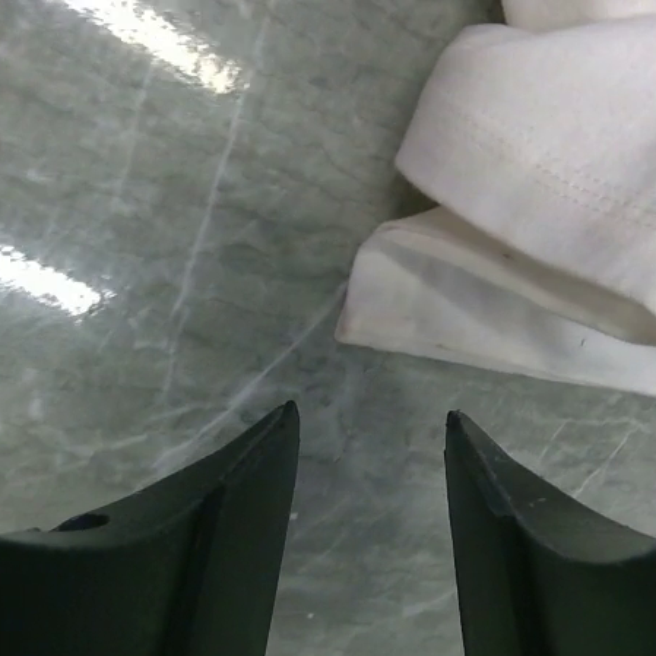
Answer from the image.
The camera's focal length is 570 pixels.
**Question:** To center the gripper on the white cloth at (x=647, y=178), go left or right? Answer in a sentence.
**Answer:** Horizontally, the white cloth at (x=647, y=178) is offset from the gripper to the right.

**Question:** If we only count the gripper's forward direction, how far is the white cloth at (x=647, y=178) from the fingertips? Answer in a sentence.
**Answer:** Along the tool axis, the white cloth at (x=647, y=178) sits beyond the tool tip by 18 mm.

